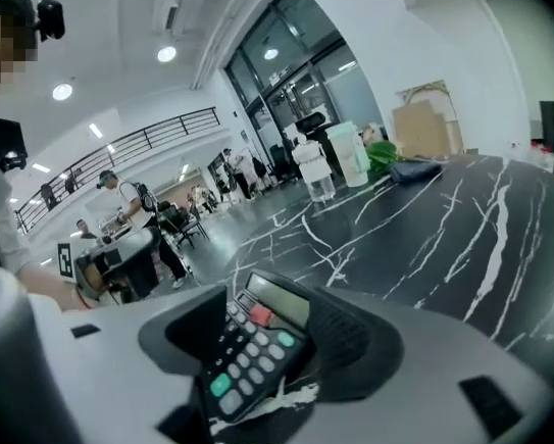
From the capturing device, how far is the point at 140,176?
10.688 feet

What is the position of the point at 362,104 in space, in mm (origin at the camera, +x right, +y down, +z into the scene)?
(1655, -2144, 2253)

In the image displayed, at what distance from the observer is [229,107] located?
12.692ft

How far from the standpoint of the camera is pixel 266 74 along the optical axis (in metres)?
2.97

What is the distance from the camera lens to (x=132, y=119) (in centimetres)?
268.3

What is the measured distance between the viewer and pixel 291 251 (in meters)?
0.30

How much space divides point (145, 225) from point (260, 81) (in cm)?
437.5

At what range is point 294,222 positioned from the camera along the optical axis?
1.373 ft

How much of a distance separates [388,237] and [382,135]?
3.10 meters

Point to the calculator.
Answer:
[252,346]

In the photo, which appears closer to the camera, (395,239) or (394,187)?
(395,239)

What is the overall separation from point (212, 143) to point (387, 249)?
5.38 meters

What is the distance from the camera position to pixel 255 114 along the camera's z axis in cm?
388.6

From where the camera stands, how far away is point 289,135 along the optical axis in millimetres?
3587

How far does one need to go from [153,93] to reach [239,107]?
9.198 feet

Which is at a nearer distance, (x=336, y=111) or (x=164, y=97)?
(x=336, y=111)

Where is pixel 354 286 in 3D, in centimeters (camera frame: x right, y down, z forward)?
(9.7, 8.1, 17.9)

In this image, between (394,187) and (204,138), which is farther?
(204,138)
